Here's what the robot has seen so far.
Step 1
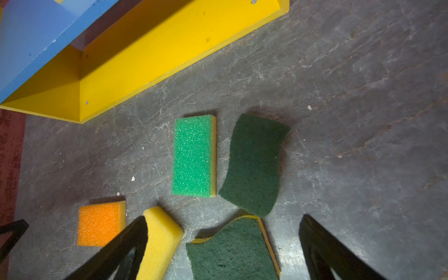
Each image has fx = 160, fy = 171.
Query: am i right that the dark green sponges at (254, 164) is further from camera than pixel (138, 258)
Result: yes
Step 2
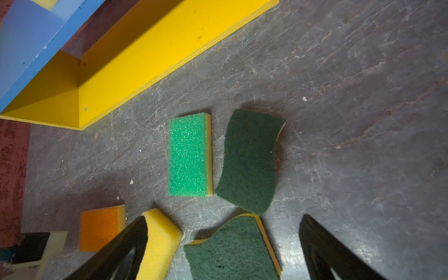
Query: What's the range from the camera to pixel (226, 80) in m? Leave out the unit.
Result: 0.248
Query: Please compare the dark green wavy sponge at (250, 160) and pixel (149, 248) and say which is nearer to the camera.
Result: dark green wavy sponge at (250, 160)
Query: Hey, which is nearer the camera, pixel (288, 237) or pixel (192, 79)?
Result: pixel (288, 237)
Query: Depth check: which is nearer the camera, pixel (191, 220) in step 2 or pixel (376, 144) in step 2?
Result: pixel (376, 144) in step 2
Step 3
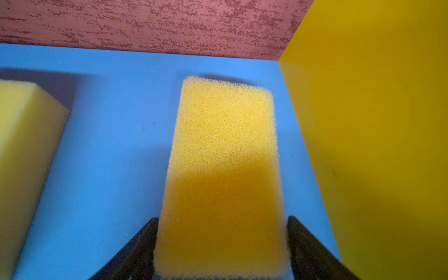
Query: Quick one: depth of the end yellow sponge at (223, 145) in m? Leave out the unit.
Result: 0.097
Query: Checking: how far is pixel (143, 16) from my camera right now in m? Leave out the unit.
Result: 0.240
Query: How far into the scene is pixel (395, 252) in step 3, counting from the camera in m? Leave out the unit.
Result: 0.082
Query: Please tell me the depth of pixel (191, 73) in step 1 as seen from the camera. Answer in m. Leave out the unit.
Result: 0.289
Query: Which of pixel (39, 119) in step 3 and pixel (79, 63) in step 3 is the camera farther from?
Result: pixel (79, 63) in step 3
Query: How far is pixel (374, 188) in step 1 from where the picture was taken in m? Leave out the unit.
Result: 0.169
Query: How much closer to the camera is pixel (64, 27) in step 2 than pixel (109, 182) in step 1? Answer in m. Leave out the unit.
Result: 0.150
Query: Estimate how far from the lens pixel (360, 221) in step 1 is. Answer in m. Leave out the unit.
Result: 0.169
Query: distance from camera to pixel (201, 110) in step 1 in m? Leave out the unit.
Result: 0.269
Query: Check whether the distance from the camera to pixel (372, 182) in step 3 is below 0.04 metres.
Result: no
